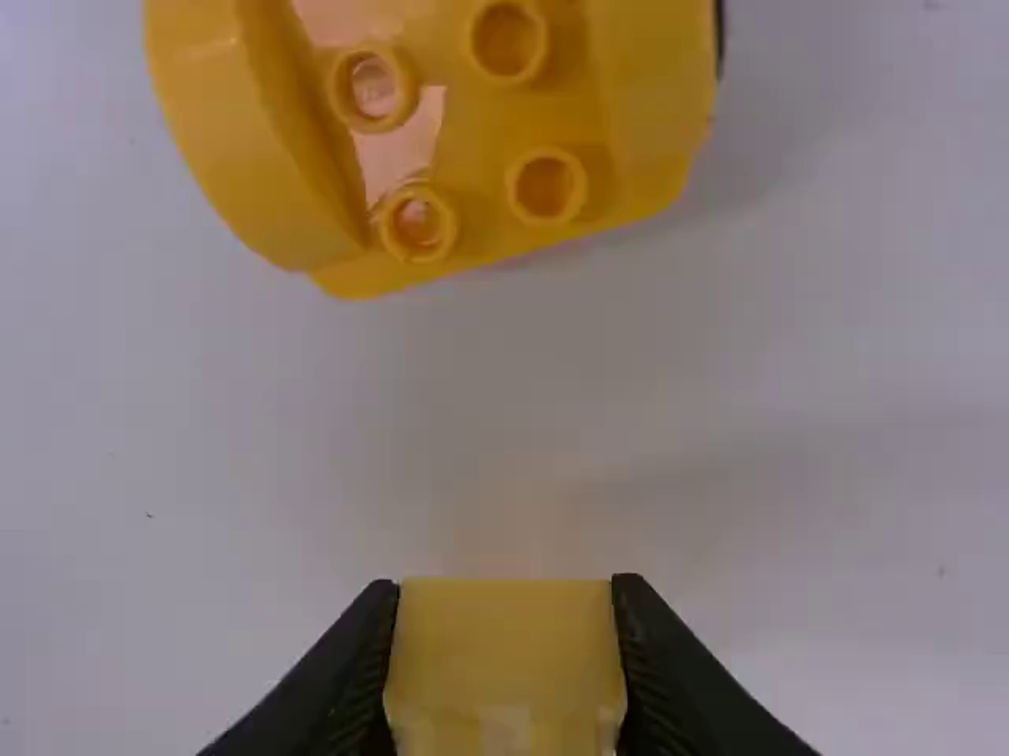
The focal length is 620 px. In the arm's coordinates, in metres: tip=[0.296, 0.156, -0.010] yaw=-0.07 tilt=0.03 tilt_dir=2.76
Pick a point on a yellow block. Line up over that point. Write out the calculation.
Yellow block: at (506, 654)
Where the gripper would land: (510, 611)
Offset right in the picture ≈ 0.000 m
Offset up in the picture ≈ 0.004 m
Picture right, in the arm's axes = (cos(yaw), sin(yaw)) = (cos(-0.07), sin(-0.07)) = (0.998, -0.070)
Picture up, in the arm's axes = (-sin(yaw), cos(yaw)) = (0.070, 0.998)
Move = offset right × picture right + offset up × picture up = 0.000 × (0.998, -0.070) + 0.004 × (0.070, 0.998) = (0.000, 0.004) m
New position = tip + move = (0.296, 0.156) + (0.000, 0.004) = (0.296, 0.160) m
Length of the move = √(0.000² + 0.004²) = 0.004 m
Lined up before the move (within 0.02 m)? 0.004 < 0.02, so yes
